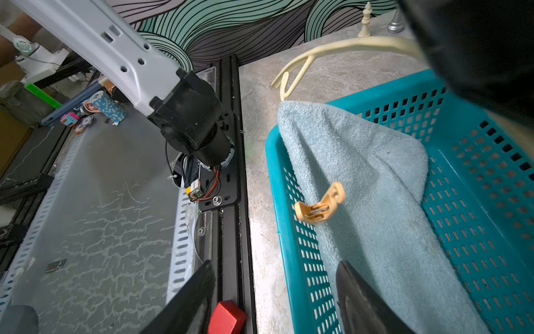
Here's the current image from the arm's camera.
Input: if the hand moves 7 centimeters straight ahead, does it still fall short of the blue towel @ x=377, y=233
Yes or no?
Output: Yes
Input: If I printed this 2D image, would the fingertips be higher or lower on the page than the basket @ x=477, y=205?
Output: Lower
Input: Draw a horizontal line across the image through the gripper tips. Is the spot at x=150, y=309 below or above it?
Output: Below
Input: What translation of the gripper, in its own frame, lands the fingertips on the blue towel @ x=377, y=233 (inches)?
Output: Right 4.8 inches; down 3.0 inches; forward 4.0 inches
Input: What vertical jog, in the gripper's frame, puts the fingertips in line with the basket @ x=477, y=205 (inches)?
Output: Down 2.1 inches
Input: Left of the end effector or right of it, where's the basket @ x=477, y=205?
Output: Right
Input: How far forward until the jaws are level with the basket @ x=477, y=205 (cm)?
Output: 11.9 centimeters
